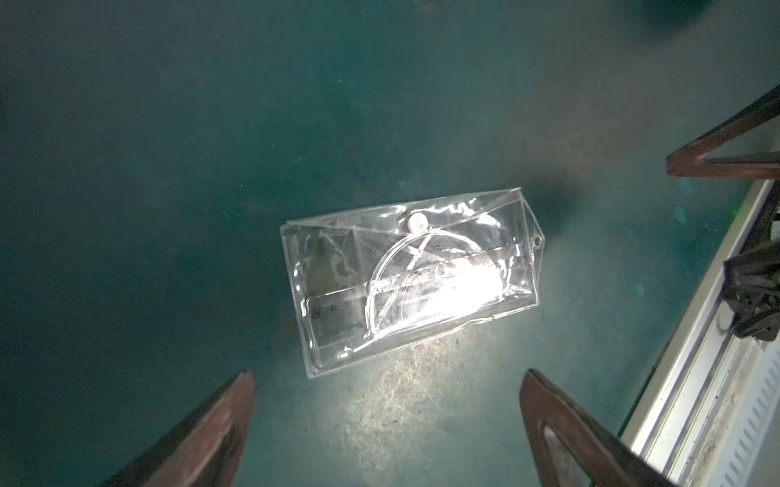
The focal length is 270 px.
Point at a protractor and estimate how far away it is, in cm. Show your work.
Position in the image: (431, 270)
Edges: (418, 232), (439, 321)
Size in pixels = √((439 − 418)² + (321 − 232)²) = 91 px
Actual size ≈ 5.9 cm
Distance = focal length × actual size / size in pixels = 270 × 5.9 / 91 = 17.5 cm
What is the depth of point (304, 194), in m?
0.17
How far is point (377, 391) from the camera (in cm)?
17.4
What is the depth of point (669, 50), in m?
0.27
